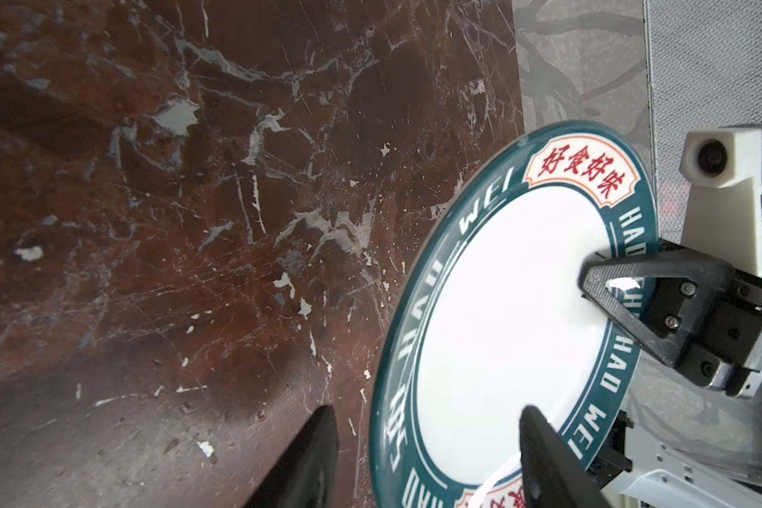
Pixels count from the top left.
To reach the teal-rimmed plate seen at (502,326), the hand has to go right.
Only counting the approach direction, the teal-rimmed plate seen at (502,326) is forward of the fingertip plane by 6.7 cm.
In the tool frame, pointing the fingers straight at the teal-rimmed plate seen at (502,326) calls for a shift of 3.4 cm right and 2.6 cm down.
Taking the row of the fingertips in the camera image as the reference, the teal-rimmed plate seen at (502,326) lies above it.
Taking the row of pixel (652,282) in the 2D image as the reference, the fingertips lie below it.
